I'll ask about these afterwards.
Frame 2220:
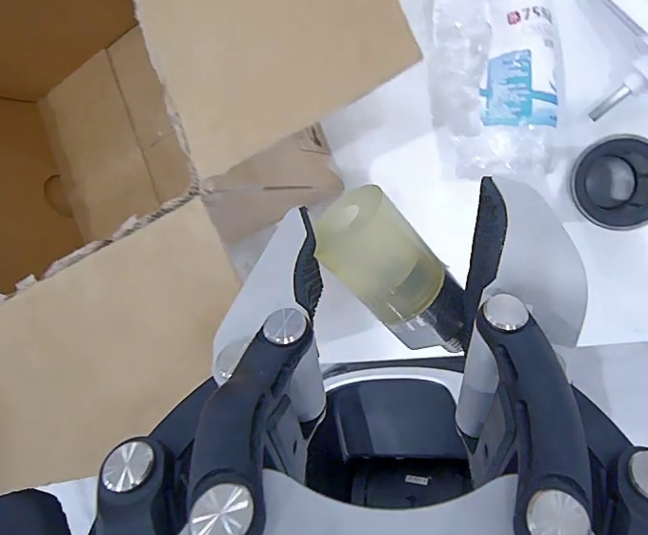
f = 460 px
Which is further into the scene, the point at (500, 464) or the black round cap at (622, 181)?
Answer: Seen from the camera, of the point at (500, 464) and the black round cap at (622, 181) the further one is the black round cap at (622, 181).
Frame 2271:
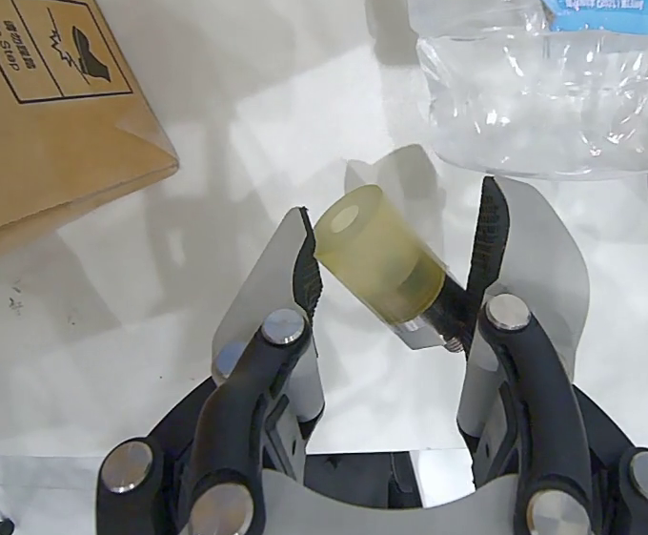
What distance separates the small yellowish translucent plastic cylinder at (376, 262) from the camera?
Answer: From the lens, the small yellowish translucent plastic cylinder at (376, 262) is about 11 cm away.
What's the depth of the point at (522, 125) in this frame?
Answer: The point at (522, 125) has a depth from the camera of 9 cm.
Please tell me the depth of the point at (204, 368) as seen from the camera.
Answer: Looking through the camera, the point at (204, 368) is about 23 cm away.
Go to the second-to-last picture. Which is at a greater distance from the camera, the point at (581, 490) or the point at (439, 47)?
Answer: In terms of distance to the camera, between the point at (581, 490) and the point at (439, 47) the larger belongs to the point at (439, 47).
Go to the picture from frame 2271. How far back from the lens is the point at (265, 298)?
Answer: Seen from the camera, the point at (265, 298) lies at a depth of 10 cm.
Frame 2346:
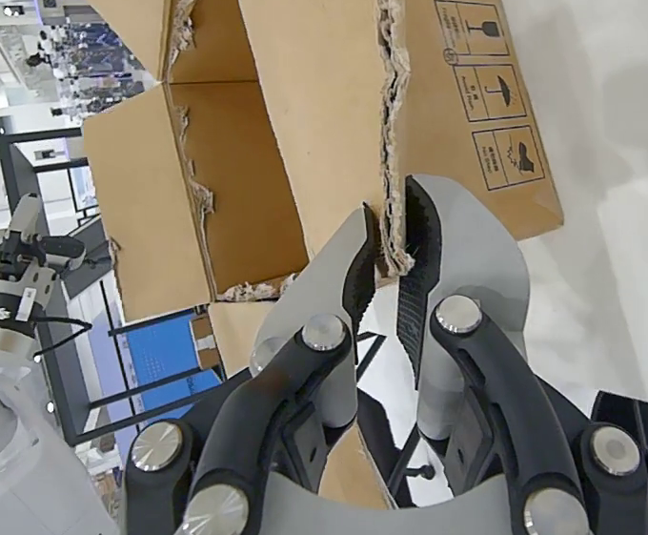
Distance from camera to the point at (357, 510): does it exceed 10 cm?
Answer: No.
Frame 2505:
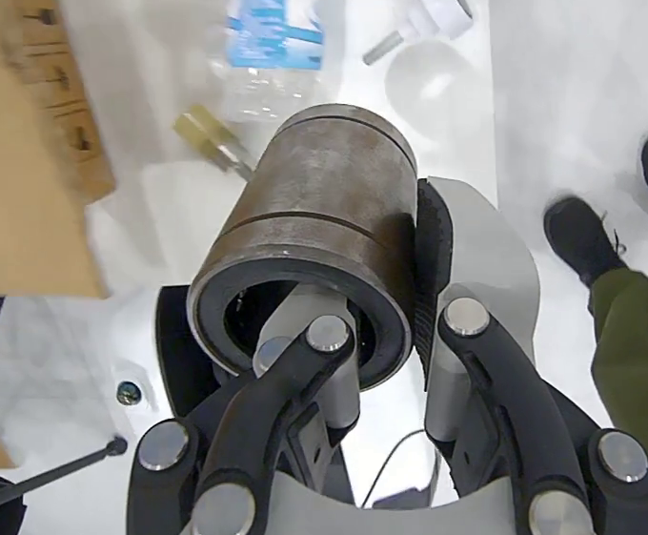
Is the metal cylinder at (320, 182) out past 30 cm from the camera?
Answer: No.
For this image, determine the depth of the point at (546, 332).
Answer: In this image, the depth of the point at (546, 332) is roughly 102 cm.
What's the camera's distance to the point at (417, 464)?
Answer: By my estimate, the point at (417, 464) is 83 cm from the camera.
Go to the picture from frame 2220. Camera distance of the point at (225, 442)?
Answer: Seen from the camera, the point at (225, 442) lies at a depth of 8 cm.
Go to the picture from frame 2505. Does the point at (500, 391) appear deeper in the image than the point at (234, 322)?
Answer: No.
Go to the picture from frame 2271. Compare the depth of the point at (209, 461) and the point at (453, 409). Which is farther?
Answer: Of the pair the point at (209, 461) and the point at (453, 409), the one farther out is the point at (453, 409).
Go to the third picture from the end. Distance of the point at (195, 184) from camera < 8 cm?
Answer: No.
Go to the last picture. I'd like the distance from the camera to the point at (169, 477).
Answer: Along the camera's viewing axis, the point at (169, 477) is 8 cm out.
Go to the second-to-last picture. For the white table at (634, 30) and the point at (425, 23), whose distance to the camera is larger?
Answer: Comparing how far the white table at (634, 30) and the point at (425, 23) are from the camera, the farther is the point at (425, 23).
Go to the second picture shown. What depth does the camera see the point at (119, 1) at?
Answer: Measured from the camera, the point at (119, 1) is 16 cm away.
